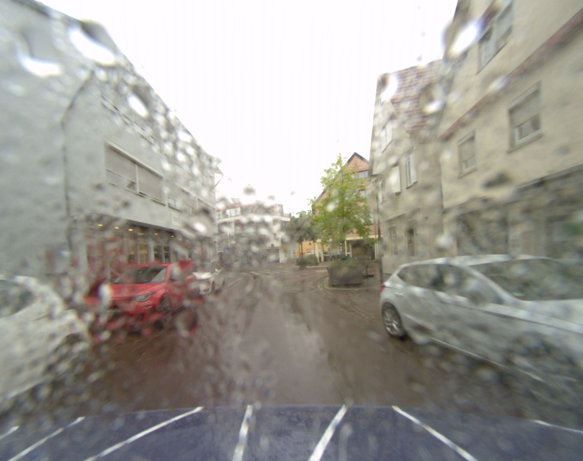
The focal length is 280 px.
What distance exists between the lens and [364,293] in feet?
40.2

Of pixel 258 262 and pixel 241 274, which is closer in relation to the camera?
pixel 241 274

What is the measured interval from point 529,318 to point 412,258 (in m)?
13.3

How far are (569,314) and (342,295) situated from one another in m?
8.86

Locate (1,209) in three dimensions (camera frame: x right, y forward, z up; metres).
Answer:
(-10.17, 8.58, 0.80)

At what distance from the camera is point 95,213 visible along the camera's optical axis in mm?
8642

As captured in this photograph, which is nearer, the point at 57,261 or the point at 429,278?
the point at 429,278

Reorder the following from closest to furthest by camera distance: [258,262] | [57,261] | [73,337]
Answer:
1. [73,337]
2. [57,261]
3. [258,262]

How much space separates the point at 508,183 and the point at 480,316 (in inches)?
279

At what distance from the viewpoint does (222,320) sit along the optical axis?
24.4 feet

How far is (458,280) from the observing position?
13.4 ft

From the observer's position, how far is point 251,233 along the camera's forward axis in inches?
1970

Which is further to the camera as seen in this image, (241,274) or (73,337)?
(241,274)

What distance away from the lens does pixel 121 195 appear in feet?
32.7

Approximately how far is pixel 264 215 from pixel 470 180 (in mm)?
46990

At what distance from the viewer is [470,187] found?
11064 mm

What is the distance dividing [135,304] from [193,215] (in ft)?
45.7

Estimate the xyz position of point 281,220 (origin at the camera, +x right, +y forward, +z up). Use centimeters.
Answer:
(-285, 6212, 199)

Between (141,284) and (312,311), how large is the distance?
17.3ft

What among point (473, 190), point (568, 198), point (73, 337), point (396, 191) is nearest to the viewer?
point (73, 337)

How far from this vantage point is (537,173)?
8063mm

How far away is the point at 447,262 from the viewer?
12.7 m

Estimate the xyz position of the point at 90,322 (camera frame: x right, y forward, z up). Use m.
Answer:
(-4.18, 5.11, -1.87)
